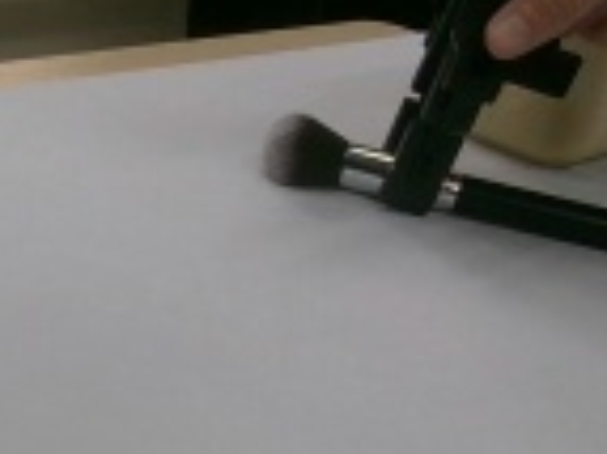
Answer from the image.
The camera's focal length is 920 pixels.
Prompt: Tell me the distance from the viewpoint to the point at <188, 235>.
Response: 37.0 centimetres

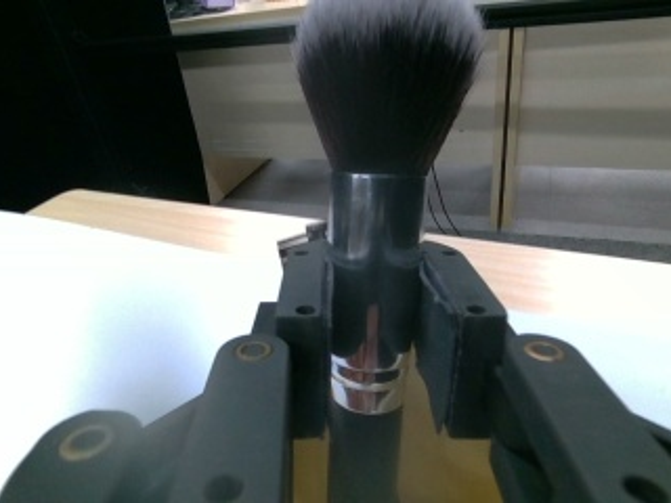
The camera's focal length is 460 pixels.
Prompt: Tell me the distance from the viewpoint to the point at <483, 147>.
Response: 139.3 centimetres

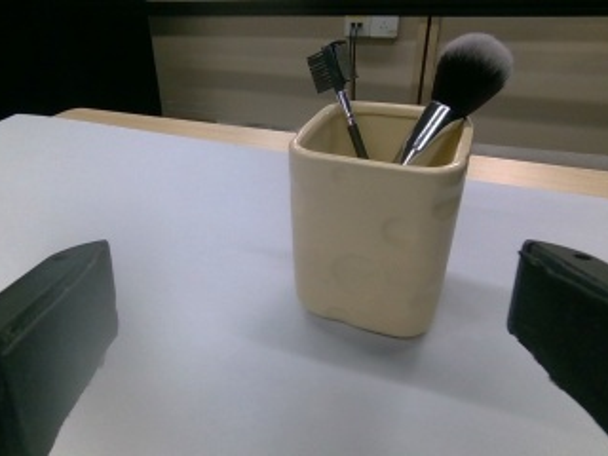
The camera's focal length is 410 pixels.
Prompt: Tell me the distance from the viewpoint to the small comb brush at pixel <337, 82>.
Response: 24.0 centimetres

